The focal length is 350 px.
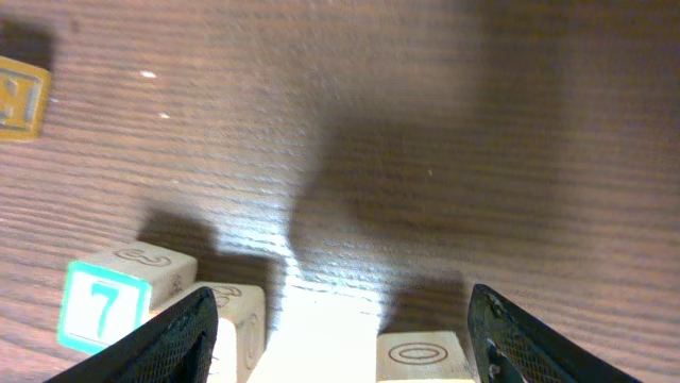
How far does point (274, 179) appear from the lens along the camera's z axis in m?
0.13

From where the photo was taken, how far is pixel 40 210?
0.483ft

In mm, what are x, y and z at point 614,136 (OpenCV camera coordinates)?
(97, -18, 119)

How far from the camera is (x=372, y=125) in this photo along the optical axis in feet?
0.42

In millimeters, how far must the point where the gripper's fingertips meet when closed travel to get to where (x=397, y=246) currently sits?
44

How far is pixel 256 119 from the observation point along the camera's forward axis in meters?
0.13

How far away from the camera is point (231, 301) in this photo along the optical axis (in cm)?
12.3

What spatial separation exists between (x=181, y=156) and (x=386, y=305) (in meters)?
0.10

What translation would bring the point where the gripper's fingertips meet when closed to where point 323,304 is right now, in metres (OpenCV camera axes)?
(-0.005, 0.010, 0.040)

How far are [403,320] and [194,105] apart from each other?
11.6 centimetres

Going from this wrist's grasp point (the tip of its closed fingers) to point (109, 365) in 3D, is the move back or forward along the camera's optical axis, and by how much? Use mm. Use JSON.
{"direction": "back", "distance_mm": 38}

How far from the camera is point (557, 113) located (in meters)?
0.12

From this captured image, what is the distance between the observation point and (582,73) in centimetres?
11.9

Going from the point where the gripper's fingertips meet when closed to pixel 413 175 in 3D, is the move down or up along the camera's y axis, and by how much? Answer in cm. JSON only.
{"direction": "up", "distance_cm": 4.0}

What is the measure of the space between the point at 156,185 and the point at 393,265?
10.0 centimetres

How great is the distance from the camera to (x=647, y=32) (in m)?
0.12

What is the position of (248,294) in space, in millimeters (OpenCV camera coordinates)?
(-34, 39, 130)

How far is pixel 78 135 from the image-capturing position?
0.14 meters

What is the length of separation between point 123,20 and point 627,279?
0.21m

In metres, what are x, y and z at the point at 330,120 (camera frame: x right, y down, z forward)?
(-0.002, -0.026, 0.130)

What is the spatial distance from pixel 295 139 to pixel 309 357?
0.282 ft

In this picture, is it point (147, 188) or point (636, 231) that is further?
point (147, 188)

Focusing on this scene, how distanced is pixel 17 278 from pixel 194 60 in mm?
125

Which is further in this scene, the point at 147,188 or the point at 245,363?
the point at 147,188
